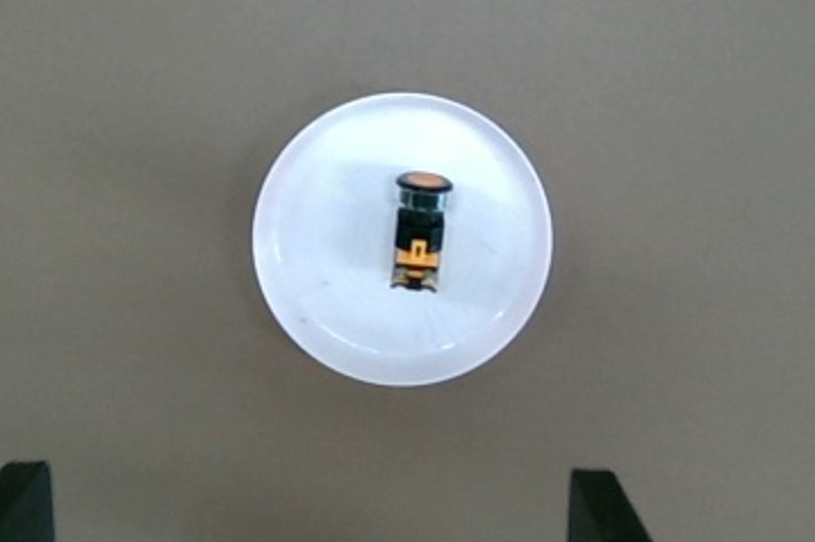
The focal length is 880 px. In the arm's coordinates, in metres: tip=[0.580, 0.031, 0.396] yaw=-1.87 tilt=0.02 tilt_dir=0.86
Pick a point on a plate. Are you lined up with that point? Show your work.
Plate: pixel (328, 292)
Spot straight below the gripper: (367, 198)
Gap right in the picture ≈ -0.025 m
Gap up in the picture ≈ -0.060 m
Picture right, in the arm's axes = (cos(yaw), sin(yaw)) = (cos(-1.87), sin(-1.87)) = (-0.295, -0.956)
Picture up, in the arm's axes = (-sin(yaw), cos(yaw)) = (0.956, -0.295)
Move = gap right × picture right + gap up × picture up = -0.025 × (-0.295, -0.956) + (-0.060) × (0.956, -0.295) = (-0.050, 0.042) m
Goal = tip + move = (0.580, 0.031) + (-0.050, 0.042) = (0.530, 0.073) m
Distance to move = √((-0.050)² + 0.042²) = 0.065 m
Lined up (within 0.02 m)? 0.065 ≥ 0.02, so no
